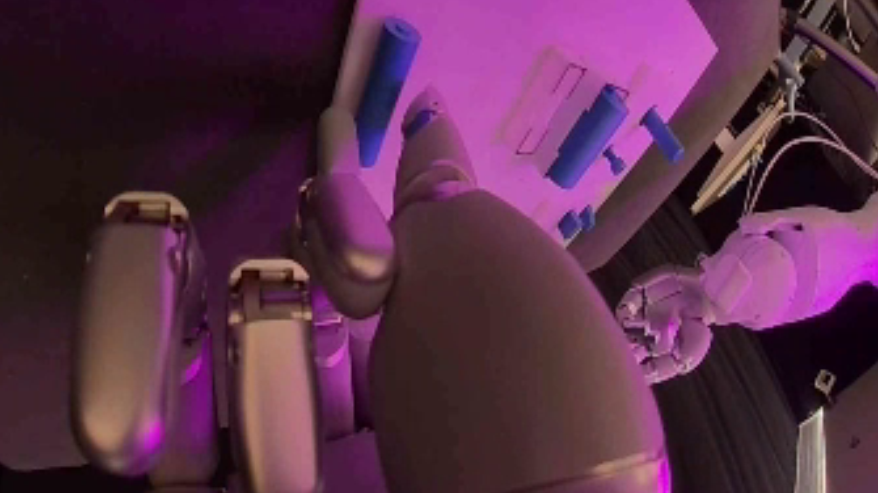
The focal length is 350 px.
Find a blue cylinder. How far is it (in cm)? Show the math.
Pixel: (598, 124)
Edges: (556, 183), (618, 96)
Size in the image = √((618 - 556)² + (183 - 96)²) = 107 px
True size ≈ 6.0 cm
Distance = focal length × true size / size in the image = 350 × 6.0 / 107 = 19.6 cm
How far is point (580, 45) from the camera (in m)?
0.173
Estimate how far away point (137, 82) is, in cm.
9.1
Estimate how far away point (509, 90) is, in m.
0.174
